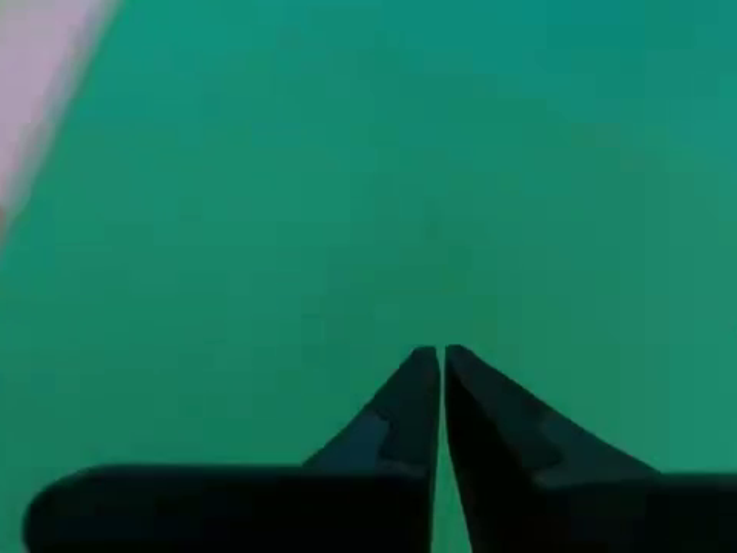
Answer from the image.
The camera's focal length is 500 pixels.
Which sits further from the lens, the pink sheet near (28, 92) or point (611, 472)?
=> The pink sheet near (28, 92).
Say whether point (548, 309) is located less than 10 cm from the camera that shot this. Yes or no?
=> no
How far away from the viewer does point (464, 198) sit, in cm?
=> The camera is 21.3 cm from point (464, 198).
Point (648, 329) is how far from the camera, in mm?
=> Estimated at 218 mm.
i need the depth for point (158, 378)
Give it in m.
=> Somewhere near 0.183 m.
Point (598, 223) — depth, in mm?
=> That's 221 mm.
